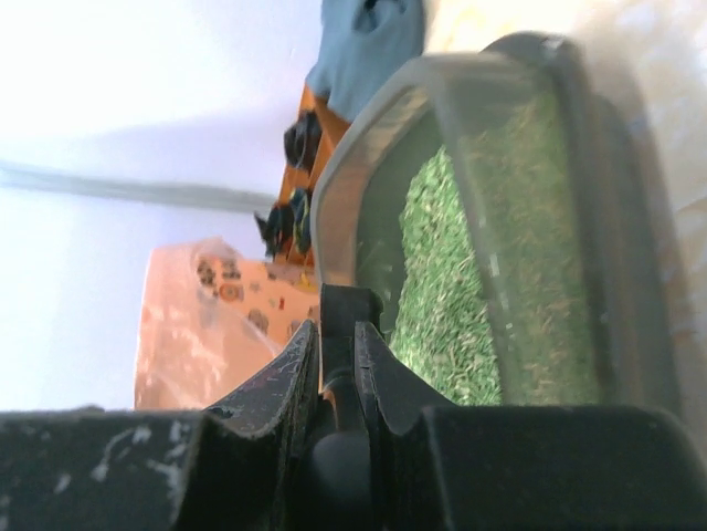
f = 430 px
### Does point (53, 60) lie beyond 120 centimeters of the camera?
No

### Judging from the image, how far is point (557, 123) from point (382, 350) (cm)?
12.9 centimeters

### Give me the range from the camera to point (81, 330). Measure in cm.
84.6 centimeters

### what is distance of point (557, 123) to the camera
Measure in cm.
17.8 centimeters

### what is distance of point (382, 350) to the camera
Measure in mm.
113 millimeters

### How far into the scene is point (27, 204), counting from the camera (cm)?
88.5 centimeters

